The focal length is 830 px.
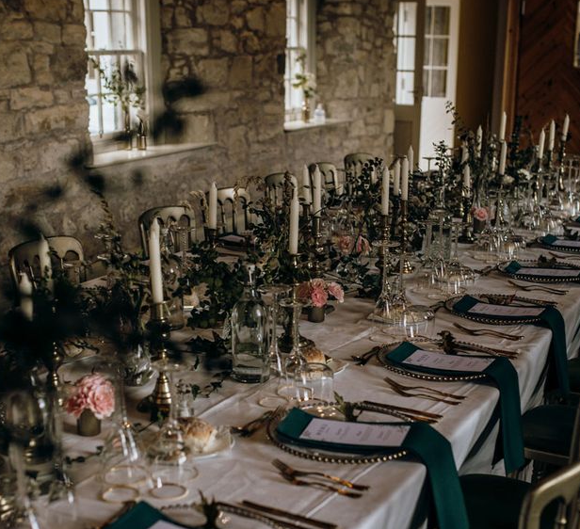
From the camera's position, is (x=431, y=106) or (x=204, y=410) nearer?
(x=204, y=410)

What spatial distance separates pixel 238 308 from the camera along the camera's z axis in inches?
85.1

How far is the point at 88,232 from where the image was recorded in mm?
4805

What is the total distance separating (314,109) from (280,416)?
20.7ft

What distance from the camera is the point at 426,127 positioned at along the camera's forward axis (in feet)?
32.9

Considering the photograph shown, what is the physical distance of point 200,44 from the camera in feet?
19.2

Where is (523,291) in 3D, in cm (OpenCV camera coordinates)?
(86, 10, 303)

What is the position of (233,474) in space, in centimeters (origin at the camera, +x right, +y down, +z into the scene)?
(-11, 42, 165)

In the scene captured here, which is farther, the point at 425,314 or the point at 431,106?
the point at 431,106

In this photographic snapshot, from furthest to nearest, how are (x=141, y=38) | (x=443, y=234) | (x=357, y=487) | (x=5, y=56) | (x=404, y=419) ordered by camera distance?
(x=141, y=38), (x=5, y=56), (x=443, y=234), (x=404, y=419), (x=357, y=487)

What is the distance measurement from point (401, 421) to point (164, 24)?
454 centimetres

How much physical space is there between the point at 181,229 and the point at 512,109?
6401mm

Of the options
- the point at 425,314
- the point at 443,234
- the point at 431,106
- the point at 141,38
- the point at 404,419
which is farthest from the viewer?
the point at 431,106

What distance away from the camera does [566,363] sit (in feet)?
8.57

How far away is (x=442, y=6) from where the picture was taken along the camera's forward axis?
938cm

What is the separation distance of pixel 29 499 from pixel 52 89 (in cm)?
370

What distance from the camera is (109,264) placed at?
2.25m

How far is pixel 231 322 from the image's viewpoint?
2.20 m

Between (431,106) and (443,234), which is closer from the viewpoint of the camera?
(443,234)

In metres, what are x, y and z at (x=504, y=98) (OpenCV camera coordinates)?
(2.19, -1.70, 8.44)

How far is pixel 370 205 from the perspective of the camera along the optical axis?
3472mm

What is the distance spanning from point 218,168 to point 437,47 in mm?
4494

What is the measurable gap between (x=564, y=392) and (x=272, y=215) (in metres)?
1.12
